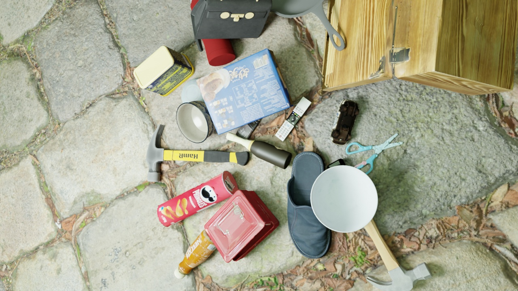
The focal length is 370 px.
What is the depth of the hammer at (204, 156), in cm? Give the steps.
Opposite edges: (153, 134), (247, 163)
Physical size across the view: about 28.0 cm
Size in pixels = sqrt((247 - 153)^2 + (163 - 134)^2) = 98 px
Depth = focal length * physical size / size in pixels = 370 * 28.0 / 98 = 105.7 cm
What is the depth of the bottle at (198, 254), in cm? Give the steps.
Opposite edges: (209, 238), (176, 277)
Physical size across the view: about 14.1 cm
Size in pixels = sqrt((209 - 176)^2 + (277 - 238)^2) = 51 px
Depth = focal length * physical size / size in pixels = 370 * 14.1 / 51 = 102.3 cm
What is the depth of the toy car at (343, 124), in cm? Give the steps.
Opposite edges: (351, 100), (337, 144)
Physical size across the view: about 11.2 cm
Size in pixels = sqrt((351 - 337)^2 + (144 - 100)^2) = 46 px
Depth = focal length * physical size / size in pixels = 370 * 11.2 / 46 = 90.1 cm
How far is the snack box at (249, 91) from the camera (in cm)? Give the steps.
Opposite edges: (206, 106), (281, 76)
Physical size across the view: about 20.7 cm
Size in pixels = sqrt((281 - 206)^2 + (106 - 76)^2) = 81 px
Depth = focal length * physical size / size in pixels = 370 * 20.7 / 81 = 94.6 cm
